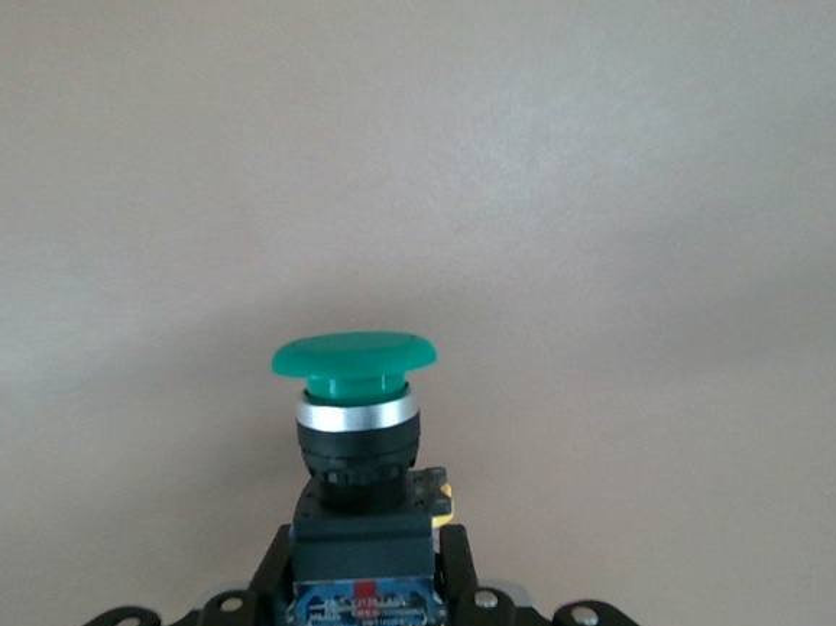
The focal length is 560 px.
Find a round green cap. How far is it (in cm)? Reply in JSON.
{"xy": [352, 369], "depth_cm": 12.0}
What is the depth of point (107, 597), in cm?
35.2
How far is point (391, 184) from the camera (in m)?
0.30
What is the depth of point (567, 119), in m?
0.29
